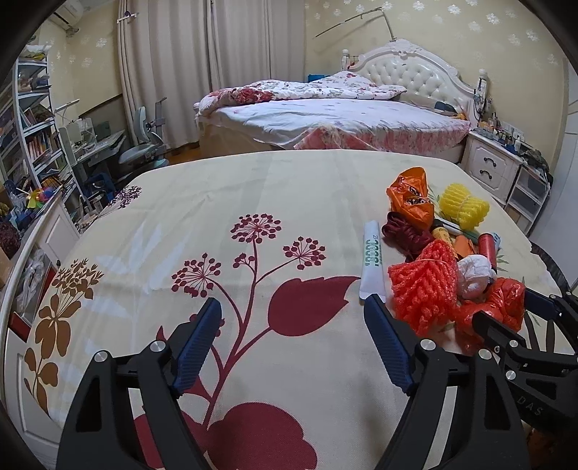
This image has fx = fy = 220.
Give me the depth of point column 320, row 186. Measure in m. The distance between the lens and point column 320, row 186 is 0.316 m.
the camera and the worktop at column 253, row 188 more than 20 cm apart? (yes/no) yes
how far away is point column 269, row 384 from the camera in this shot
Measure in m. In camera coordinates, point column 269, row 384 has a depth of 0.128 m.
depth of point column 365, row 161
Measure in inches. Seen from the camera, point column 365, row 161 lies at a depth of 15.2 in.
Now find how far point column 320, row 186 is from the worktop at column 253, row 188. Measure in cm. The direct distance between the worktop at column 253, row 188 and point column 320, row 186 works out to 9.9 cm.
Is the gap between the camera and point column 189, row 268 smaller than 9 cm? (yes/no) no
